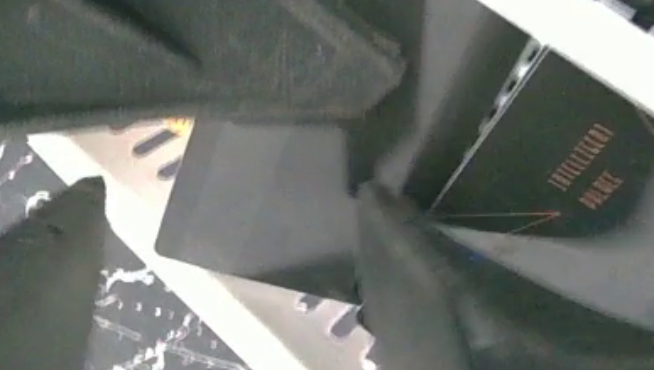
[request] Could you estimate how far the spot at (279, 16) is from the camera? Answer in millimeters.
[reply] about 121 mm
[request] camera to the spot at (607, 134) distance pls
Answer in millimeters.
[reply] about 140 mm
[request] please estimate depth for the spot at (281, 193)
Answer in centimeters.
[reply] about 16.1 cm
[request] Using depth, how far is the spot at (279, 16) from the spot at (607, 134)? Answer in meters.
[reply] about 0.065 m
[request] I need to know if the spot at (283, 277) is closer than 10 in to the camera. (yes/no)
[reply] yes
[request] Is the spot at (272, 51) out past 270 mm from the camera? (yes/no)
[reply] no
